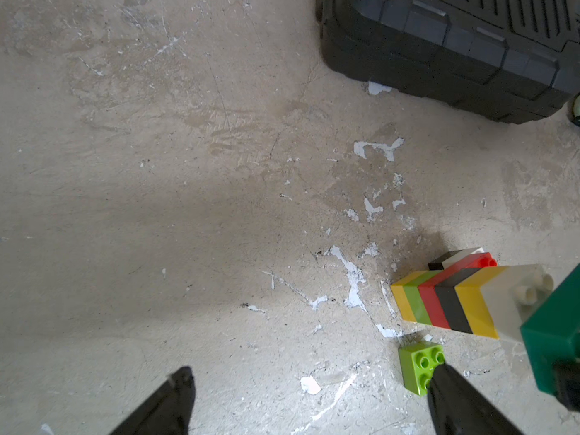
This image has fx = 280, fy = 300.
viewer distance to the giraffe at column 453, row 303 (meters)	0.18
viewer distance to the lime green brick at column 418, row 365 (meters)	0.22
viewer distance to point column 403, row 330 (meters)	0.24
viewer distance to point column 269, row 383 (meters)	0.21
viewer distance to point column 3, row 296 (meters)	0.19
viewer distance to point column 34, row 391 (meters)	0.18
